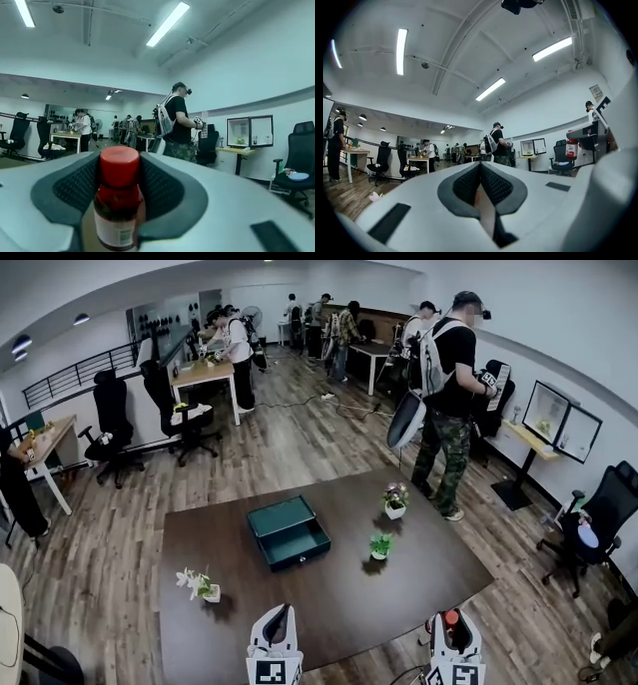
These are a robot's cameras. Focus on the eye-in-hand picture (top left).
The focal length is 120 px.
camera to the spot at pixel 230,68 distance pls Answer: It's about 2.266 meters away.
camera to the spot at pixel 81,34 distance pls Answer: It's about 2.107 meters away.
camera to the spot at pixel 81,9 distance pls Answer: It's about 1.352 meters away.
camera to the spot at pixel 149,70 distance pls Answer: It's about 3.512 meters away.
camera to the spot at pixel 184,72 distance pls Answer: It's about 3.340 meters away.
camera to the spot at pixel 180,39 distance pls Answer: It's about 2.633 meters away.
